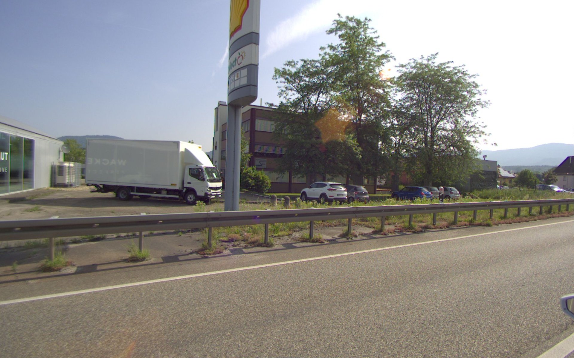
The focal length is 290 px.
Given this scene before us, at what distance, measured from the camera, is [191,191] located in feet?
54.4

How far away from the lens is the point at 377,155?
2891 cm

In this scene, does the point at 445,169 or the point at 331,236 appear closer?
the point at 331,236

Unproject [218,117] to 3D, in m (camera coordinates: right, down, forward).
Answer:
(-11.88, -10.19, 49.32)

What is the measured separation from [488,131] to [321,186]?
24.5m

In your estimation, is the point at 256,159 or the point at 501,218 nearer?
the point at 501,218

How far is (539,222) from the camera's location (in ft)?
38.1

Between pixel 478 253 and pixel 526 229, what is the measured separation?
16.6 feet

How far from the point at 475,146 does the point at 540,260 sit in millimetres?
33806

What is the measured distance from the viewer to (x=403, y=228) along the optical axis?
9390 mm

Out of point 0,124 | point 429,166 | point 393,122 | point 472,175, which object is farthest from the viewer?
point 472,175

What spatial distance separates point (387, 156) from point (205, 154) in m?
17.8

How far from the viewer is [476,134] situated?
36.0 meters

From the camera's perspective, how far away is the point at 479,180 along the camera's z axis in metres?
43.4

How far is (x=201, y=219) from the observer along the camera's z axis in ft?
19.1

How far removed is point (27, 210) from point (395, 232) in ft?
46.1

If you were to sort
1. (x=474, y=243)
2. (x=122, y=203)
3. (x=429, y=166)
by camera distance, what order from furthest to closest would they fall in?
1. (x=429, y=166)
2. (x=122, y=203)
3. (x=474, y=243)

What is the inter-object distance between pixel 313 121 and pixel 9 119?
2165cm

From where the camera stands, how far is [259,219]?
21.3 ft

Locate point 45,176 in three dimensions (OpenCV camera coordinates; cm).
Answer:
(-1971, -37, 2385)

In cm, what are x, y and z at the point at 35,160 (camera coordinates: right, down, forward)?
(-1842, -140, 2134)

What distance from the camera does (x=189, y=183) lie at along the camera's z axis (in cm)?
1651

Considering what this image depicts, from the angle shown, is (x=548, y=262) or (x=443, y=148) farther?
(x=443, y=148)
